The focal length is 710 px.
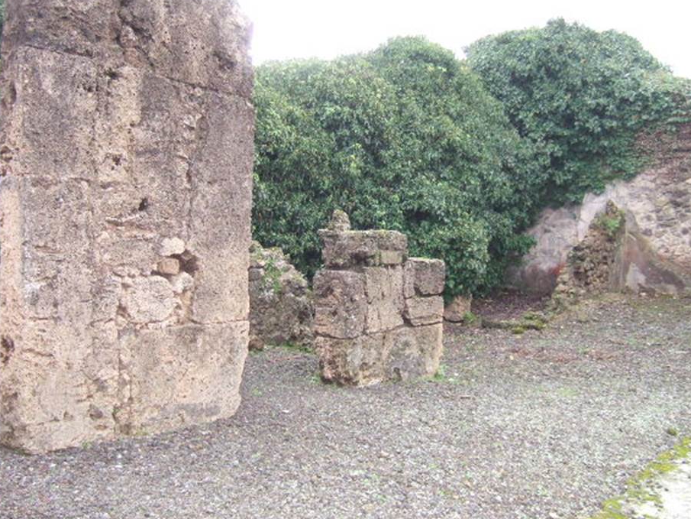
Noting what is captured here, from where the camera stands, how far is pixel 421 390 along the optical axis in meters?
7.39

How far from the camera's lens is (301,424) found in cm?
561

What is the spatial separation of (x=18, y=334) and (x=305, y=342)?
5455 mm

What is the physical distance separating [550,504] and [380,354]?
11.5 feet

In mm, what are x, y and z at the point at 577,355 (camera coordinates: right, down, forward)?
(3331, 1369, 10198)

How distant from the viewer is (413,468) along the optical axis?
187 inches

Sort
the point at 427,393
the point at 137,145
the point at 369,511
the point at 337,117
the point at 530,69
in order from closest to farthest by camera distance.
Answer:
the point at 369,511 < the point at 137,145 < the point at 427,393 < the point at 337,117 < the point at 530,69

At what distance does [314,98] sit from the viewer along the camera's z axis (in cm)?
1281

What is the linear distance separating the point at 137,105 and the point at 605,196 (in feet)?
42.1

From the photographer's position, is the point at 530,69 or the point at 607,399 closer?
the point at 607,399

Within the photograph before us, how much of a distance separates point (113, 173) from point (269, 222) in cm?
682

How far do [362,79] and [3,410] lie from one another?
10.1 m

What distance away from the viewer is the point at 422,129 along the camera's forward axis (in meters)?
13.4

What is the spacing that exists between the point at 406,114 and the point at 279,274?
502 centimetres

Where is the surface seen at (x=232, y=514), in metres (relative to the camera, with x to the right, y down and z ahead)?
(-0.61, 1.37, 3.86)

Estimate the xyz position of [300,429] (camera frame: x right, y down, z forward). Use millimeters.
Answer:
(-344, 1301, 5462)

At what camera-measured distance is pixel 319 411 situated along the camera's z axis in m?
6.09

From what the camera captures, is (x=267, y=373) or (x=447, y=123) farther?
(x=447, y=123)

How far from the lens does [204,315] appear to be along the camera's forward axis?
5.34m

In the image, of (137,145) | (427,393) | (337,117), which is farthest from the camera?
(337,117)

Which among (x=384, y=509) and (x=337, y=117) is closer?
(x=384, y=509)

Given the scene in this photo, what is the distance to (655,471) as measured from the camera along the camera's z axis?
4995mm

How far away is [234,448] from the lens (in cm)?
491
